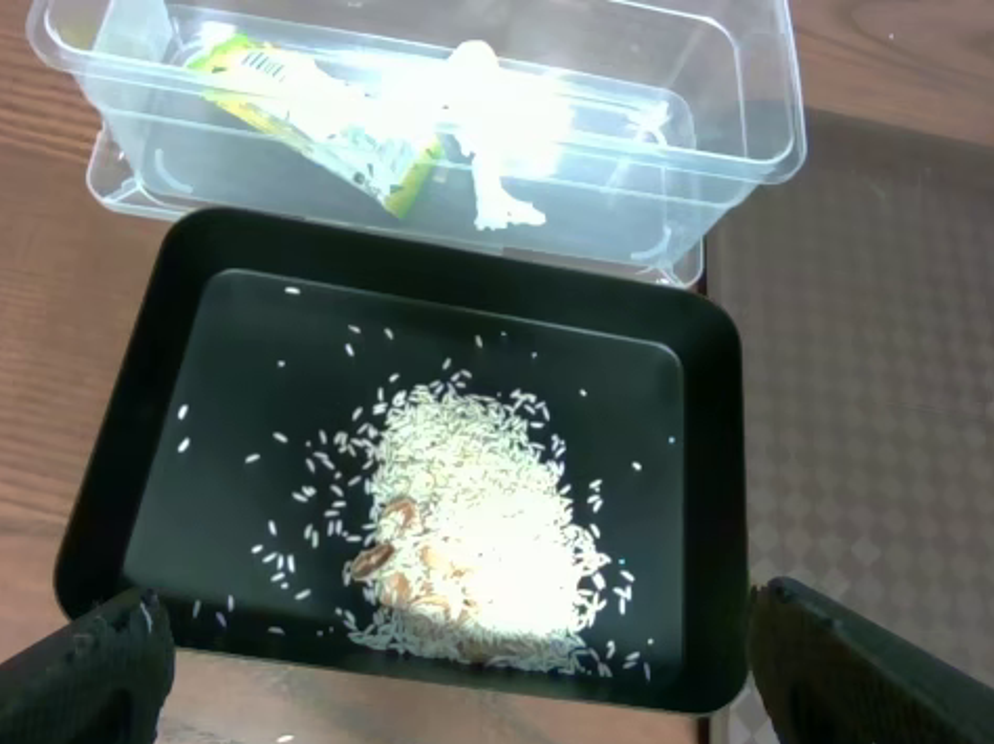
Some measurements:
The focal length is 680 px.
I need the distance from the fingertips to the black tray at (632, 342).
=> around 28.2 centimetres
